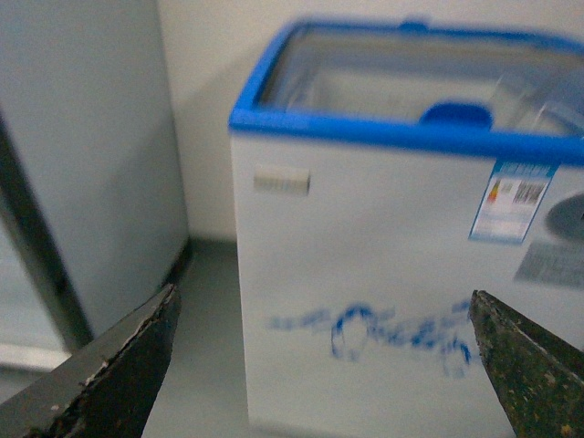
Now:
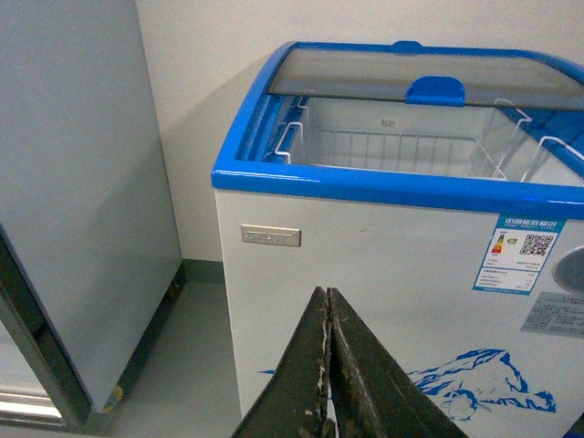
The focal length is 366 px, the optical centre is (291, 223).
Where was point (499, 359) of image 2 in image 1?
hidden
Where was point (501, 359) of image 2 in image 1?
hidden
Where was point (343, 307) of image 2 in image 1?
on the gripper
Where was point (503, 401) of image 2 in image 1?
hidden
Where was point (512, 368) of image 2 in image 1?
hidden
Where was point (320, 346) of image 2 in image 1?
on the gripper
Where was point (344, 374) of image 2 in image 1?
on the gripper
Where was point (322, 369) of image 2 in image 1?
on the gripper
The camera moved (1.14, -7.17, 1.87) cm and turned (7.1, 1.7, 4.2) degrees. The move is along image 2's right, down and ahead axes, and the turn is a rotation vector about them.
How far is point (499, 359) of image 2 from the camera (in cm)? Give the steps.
Match in image 1: hidden, so can't triangulate
Estimated depth ≈ 48.5 cm
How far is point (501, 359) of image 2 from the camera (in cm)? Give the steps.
Match in image 1: hidden, so can't triangulate
Estimated depth ≈ 48.5 cm
